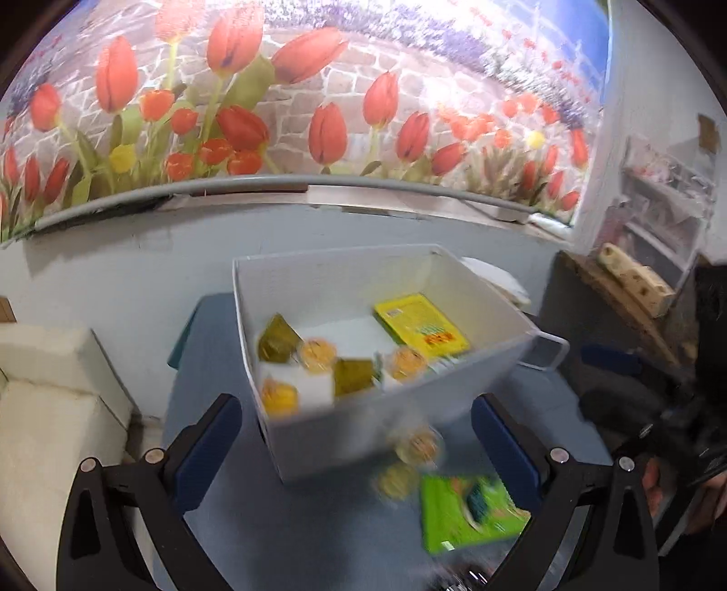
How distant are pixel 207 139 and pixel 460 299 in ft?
1.43

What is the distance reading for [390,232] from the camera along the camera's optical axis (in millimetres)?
502

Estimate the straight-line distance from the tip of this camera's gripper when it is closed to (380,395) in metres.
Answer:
0.05

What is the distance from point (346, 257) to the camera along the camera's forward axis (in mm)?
344

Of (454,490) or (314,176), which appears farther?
(314,176)

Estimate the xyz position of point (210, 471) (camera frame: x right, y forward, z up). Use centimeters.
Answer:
(-4.9, 7.2, -5.2)

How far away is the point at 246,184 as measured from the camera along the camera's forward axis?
364 millimetres

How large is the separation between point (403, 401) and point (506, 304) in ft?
0.63

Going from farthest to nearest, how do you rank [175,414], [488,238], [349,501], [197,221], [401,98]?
1. [488,238]
2. [197,221]
3. [401,98]
4. [175,414]
5. [349,501]

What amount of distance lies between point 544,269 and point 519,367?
0.43 metres

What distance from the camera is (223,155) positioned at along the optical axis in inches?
12.86

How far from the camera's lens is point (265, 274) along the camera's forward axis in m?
0.31

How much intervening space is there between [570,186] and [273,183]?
0.76 metres

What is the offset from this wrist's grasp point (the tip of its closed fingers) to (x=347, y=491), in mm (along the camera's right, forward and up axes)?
(-10, 90, -128)

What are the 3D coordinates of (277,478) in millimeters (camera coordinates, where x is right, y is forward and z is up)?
(-75, 219, -152)

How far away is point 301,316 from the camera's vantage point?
1.209 ft

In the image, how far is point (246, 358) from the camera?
185 mm

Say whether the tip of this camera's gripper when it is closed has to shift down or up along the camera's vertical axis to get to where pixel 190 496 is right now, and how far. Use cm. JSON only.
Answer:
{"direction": "down", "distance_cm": 1.9}

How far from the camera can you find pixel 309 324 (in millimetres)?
383

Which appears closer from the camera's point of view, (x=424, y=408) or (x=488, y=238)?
(x=424, y=408)

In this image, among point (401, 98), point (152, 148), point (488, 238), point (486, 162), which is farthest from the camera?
point (488, 238)

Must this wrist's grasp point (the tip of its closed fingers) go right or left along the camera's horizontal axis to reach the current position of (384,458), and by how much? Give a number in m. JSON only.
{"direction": "right", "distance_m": 0.026}

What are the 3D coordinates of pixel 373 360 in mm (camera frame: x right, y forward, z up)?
(19, 352, -59)

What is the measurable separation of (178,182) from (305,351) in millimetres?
316

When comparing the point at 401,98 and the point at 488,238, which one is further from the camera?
the point at 488,238

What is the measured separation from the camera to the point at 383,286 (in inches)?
15.73

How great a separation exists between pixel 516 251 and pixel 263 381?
2.039 feet
